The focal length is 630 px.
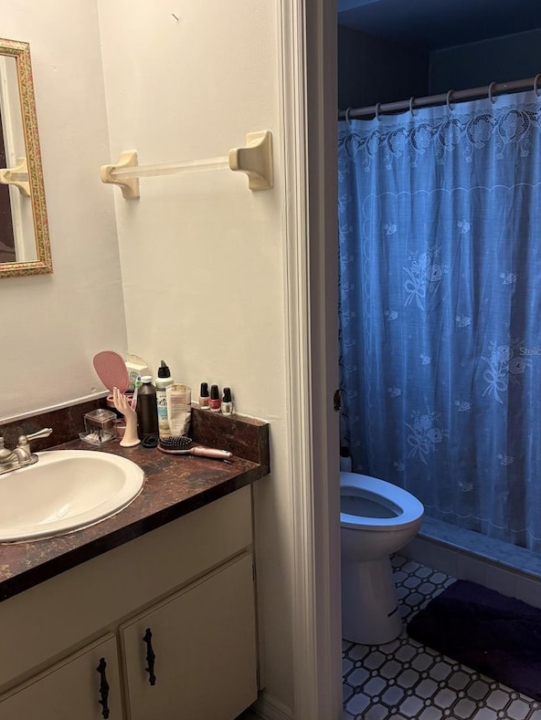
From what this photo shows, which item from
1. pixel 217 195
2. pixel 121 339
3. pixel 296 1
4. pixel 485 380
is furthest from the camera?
pixel 485 380

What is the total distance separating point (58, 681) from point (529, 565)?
170cm

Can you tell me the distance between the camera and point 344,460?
100 inches

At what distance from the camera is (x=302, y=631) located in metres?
1.63

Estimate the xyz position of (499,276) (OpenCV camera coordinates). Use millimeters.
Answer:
(808, -294, 2227)

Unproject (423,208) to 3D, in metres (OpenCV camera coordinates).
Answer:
(0.57, -0.57, 2.35)

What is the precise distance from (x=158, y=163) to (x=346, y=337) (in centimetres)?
126

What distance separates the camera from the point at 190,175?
1580 mm

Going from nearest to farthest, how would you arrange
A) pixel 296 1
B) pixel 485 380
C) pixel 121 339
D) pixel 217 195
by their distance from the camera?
1. pixel 296 1
2. pixel 217 195
3. pixel 121 339
4. pixel 485 380

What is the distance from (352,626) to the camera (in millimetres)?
2115

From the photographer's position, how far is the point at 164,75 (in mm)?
1576

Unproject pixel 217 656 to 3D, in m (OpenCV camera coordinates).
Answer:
(-0.13, 0.74, 1.59)

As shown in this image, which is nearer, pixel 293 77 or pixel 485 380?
pixel 293 77

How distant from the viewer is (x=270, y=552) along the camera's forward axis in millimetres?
1651

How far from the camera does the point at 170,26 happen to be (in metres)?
1.53

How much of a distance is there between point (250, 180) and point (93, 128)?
0.58 m

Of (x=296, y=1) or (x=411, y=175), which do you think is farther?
(x=411, y=175)

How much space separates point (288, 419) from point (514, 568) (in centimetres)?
128

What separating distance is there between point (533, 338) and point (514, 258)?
28cm

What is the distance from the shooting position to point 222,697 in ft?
5.33

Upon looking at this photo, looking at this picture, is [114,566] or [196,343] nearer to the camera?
[114,566]

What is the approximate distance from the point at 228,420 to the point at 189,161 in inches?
25.3

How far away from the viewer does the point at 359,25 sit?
260 cm
